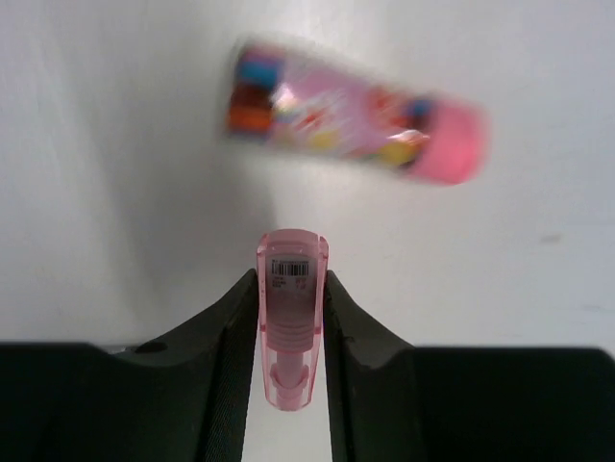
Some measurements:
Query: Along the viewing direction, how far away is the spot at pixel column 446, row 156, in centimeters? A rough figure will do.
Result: 18 centimeters.
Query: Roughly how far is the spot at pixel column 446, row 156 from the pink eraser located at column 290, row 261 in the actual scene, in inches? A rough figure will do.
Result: 4 inches.
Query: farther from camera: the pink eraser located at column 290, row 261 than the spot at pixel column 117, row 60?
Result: No.
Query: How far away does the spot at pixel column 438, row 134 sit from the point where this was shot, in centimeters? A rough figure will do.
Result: 18 centimeters.
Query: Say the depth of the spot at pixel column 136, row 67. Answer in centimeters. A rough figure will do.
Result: 19 centimeters.
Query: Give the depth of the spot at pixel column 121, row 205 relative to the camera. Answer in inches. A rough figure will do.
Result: 8 inches.
